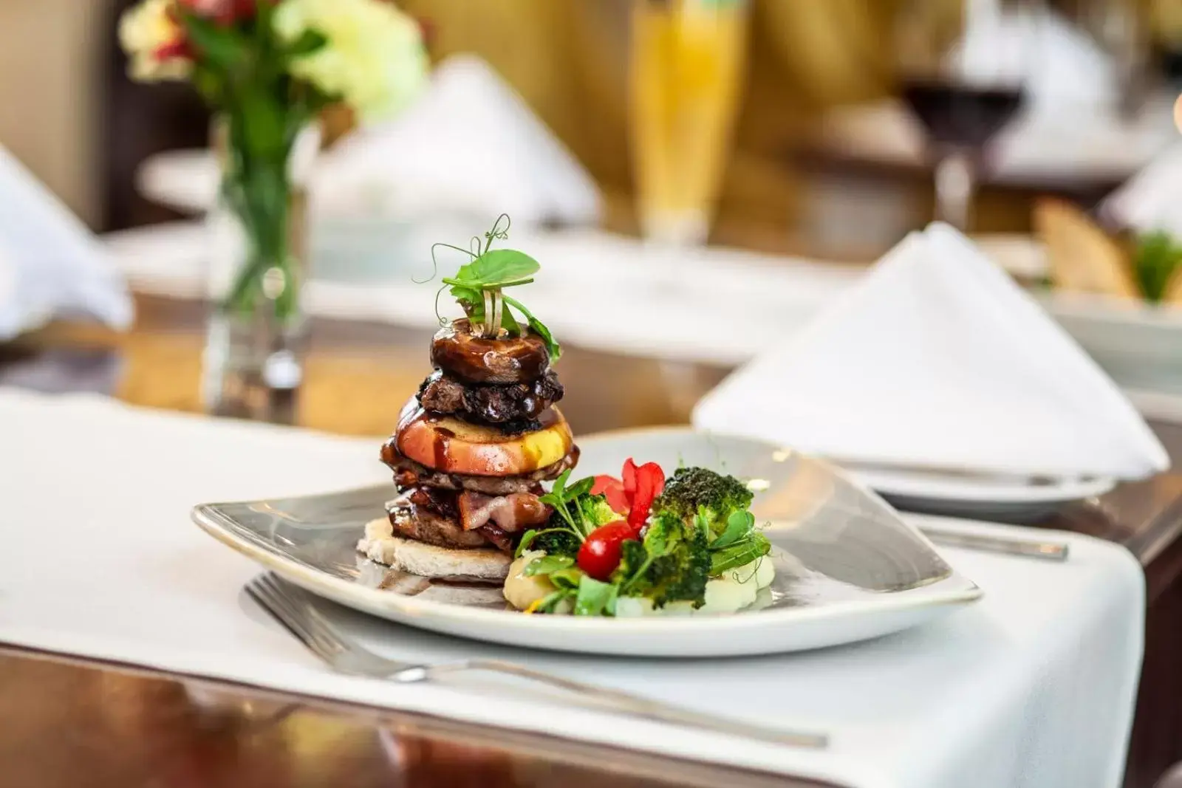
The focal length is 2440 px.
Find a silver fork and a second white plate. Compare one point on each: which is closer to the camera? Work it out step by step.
Silver fork: pixel (407, 671), depth ~ 77.2 cm
Second white plate: pixel (981, 492), depth ~ 101.5 cm
Depths: 77.2 < 101.5
Closer: silver fork
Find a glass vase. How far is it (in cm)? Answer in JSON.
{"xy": [257, 280], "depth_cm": 125.0}
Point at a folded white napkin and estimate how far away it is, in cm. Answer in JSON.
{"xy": [939, 376], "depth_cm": 108.7}
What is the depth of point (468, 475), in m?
0.841
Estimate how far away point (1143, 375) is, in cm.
132.7
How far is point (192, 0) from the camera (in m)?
1.211
